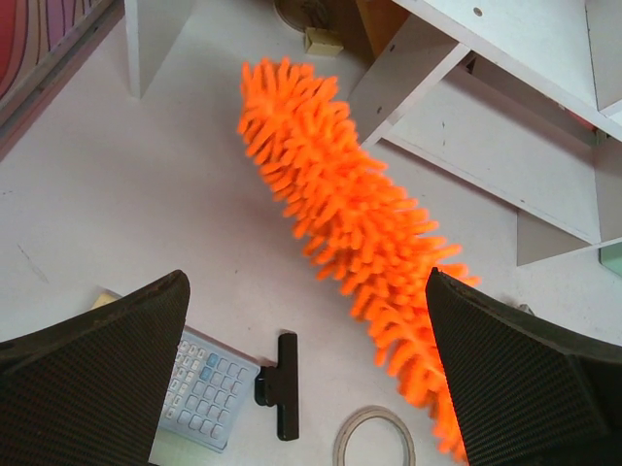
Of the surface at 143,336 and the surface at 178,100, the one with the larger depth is the surface at 178,100.
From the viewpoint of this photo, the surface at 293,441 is 37.0 centimetres away.
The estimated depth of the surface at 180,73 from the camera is 45.6 centimetres.
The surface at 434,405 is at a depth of 25.6 centimetres.
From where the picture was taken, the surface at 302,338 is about 40.7 centimetres away.
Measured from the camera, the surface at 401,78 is 36.4 centimetres away.
